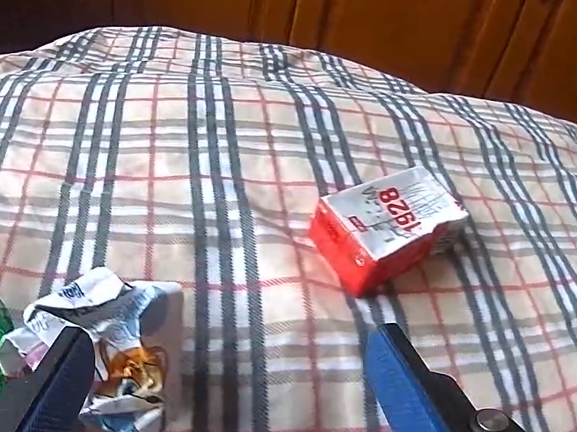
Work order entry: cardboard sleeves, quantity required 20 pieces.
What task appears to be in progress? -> Possibly picking up litter
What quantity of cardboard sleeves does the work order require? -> The work order requires 20 pieces.
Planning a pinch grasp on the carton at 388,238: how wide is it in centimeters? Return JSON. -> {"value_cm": 5.5}
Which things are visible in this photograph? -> A red-and-white box, a crumpled printed wrapper, a plaid cloth, brown wooden panelling and two gripper fingers are visible.
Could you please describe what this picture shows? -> The picture shows a gripper's view of a plaid fabric surface on which a small red-and-white box and a crumpled wrapper are lying.
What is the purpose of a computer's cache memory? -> Cache memory stores frequently used data close to the processor so that it can be accessed more quickly.
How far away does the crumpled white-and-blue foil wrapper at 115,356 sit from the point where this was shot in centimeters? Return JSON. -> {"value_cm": 14.9}
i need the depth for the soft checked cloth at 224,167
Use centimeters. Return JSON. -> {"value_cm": 28.6}
